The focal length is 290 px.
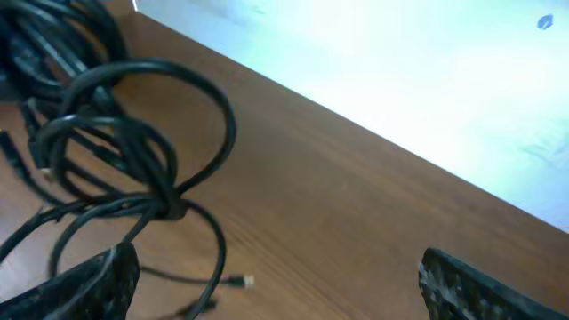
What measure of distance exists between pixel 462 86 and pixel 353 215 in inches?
12.54

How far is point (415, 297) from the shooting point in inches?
18.69

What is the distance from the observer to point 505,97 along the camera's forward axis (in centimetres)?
50.8

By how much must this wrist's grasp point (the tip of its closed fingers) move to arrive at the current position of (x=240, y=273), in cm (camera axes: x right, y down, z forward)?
(-6.8, 15.2, 37.5)

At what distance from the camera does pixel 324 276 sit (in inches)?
18.98

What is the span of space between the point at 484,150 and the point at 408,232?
0.773 ft

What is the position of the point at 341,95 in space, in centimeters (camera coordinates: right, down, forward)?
(14.6, -15.5, 70.9)

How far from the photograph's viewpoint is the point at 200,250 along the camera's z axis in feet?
1.600

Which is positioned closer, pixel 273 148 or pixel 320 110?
pixel 273 148

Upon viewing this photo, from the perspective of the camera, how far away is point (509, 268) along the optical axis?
52.5 centimetres

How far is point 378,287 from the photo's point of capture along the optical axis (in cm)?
47.9

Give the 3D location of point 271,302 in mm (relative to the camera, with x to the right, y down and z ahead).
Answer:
(-16, 224, 446)

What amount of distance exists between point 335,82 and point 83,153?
57.6 cm

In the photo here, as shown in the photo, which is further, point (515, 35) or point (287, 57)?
point (287, 57)

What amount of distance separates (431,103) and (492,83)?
0.110 meters

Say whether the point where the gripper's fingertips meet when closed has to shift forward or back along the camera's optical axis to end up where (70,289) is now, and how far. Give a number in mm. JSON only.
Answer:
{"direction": "back", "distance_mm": 29}

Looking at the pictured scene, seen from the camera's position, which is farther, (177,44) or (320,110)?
(177,44)

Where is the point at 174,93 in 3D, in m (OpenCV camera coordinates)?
(-0.275, -0.166, 0.738)

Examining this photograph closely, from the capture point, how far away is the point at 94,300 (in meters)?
0.073

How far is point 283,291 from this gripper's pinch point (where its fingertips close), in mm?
405

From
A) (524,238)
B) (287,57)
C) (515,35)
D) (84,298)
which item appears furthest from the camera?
(287,57)

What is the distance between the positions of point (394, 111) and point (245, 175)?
363 millimetres

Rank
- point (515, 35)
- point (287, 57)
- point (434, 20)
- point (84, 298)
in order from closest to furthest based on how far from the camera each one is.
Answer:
point (84, 298) → point (515, 35) → point (434, 20) → point (287, 57)

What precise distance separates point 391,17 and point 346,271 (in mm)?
471

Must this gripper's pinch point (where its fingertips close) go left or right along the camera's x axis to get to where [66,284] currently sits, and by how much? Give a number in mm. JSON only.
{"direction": "left", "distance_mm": 50}

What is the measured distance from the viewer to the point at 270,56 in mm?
766

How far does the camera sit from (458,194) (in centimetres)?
62.4
